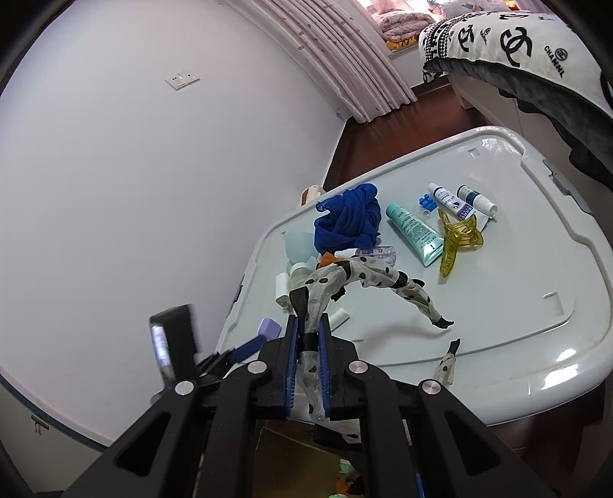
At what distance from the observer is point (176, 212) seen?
2.069ft

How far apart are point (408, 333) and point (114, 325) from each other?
63.7 cm

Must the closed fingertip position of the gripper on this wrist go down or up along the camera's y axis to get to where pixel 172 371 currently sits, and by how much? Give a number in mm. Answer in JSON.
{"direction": "down", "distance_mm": 47}

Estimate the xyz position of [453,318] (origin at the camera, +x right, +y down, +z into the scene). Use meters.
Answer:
(0.147, 0.053, 0.204)

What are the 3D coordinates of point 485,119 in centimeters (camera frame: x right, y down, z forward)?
(97.4, -81.1, 82.8)

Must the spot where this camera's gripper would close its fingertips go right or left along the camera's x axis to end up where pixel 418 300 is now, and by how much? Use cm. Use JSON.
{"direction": "right", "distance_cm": 8.3}

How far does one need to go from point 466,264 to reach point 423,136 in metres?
1.294

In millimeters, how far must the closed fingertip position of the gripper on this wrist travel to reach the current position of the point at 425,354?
145

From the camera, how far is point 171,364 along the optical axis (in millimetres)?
151

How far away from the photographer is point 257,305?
1.525ft

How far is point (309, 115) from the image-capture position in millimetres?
1376

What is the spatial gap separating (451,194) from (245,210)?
28.54 inches

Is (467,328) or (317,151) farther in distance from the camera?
(317,151)

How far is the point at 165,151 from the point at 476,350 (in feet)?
2.962

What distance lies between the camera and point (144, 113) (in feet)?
1.781

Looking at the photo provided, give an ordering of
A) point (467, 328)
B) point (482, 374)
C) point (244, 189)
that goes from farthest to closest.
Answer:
1. point (244, 189)
2. point (467, 328)
3. point (482, 374)

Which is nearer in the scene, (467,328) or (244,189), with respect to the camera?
(467,328)

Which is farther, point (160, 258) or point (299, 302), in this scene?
point (160, 258)

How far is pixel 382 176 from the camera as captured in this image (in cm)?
43.8

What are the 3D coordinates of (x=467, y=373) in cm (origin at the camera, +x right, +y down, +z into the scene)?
(14.3, 9.7, 16.1)

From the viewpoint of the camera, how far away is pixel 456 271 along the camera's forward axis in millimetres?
231

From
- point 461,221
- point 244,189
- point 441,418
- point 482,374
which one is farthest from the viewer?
point 244,189

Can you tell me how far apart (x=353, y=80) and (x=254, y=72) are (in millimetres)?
900

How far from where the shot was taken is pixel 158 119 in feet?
1.927

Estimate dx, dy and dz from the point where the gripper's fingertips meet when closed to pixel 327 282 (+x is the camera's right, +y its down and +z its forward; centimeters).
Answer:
(0.9, -2.7, 0.1)

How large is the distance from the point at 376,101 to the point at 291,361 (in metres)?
2.106

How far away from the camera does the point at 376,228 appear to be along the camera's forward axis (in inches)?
13.65
